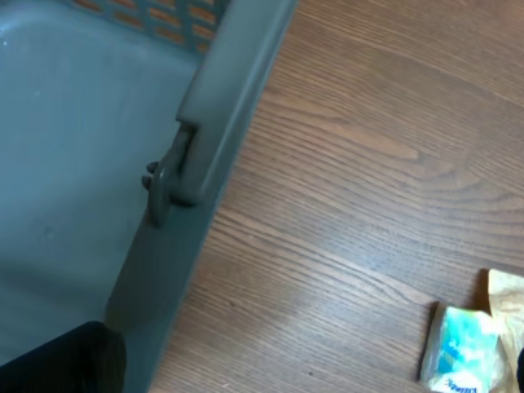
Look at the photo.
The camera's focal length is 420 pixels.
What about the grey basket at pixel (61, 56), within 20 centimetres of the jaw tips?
No
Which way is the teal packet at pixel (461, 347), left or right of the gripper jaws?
Right
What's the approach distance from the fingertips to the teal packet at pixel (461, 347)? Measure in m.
0.191 metres
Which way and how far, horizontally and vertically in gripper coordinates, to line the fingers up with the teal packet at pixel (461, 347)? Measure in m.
0.121 metres to the right; 0.193 metres down
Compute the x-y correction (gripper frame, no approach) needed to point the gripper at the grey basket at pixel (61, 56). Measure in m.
0.214 metres to the left; 0.027 metres up
